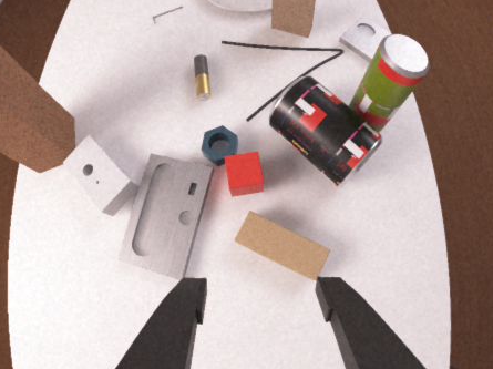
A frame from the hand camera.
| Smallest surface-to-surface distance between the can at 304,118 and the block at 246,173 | 0.032 m |
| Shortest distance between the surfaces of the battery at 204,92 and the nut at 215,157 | 0.051 m |
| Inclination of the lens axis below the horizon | 74 degrees |
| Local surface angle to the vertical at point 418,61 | 90 degrees |
